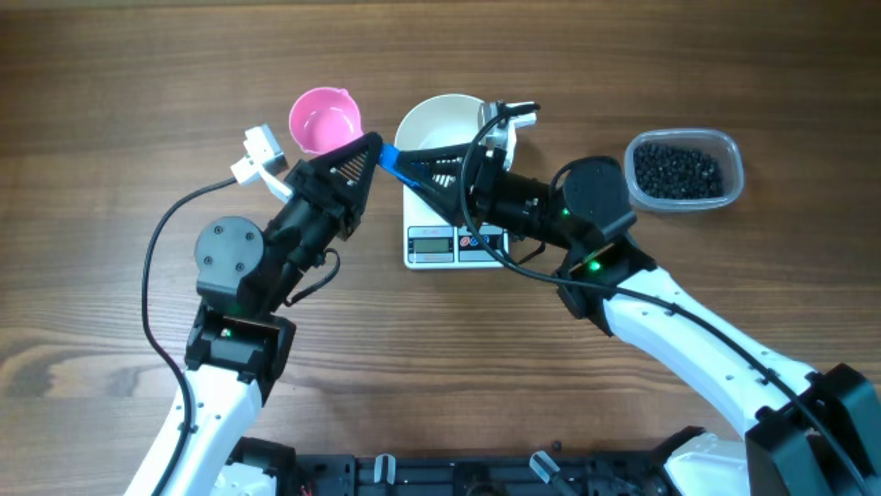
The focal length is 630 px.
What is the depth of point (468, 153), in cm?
60.3
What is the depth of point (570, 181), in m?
0.54
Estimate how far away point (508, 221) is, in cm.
61.6
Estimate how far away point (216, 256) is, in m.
0.51
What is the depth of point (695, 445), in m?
0.66
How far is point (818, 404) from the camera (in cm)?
45.0
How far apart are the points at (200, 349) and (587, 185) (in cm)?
36.7
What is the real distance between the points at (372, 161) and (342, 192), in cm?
4.9
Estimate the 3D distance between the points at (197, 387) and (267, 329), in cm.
8.0
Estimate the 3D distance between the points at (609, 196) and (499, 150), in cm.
11.5
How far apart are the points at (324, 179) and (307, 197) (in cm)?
3.2
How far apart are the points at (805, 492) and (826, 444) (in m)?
0.08
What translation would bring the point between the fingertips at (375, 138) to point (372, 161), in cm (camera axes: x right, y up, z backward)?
-0.1, -2.6, 1.4
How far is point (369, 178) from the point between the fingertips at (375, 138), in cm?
4.9
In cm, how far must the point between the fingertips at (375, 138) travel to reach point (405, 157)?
5.3
